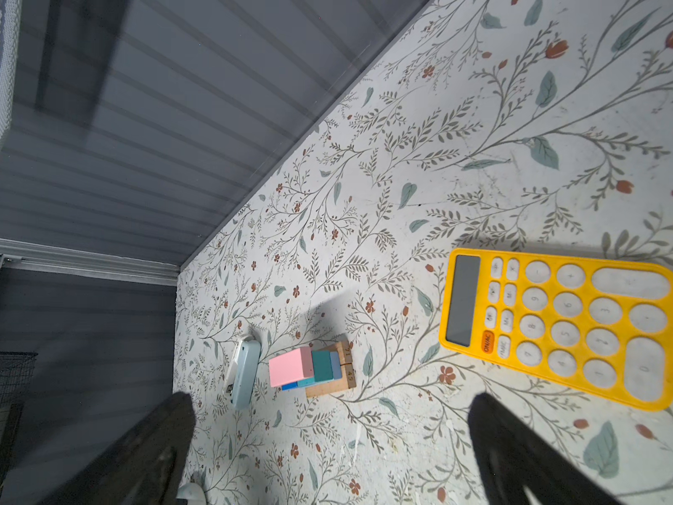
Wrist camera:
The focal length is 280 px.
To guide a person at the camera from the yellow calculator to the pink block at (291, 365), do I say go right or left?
Left
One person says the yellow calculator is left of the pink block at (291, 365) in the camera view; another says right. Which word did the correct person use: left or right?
Right
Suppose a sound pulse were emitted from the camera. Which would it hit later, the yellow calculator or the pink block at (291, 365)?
The pink block
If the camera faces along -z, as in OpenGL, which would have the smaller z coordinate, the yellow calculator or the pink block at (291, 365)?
The pink block
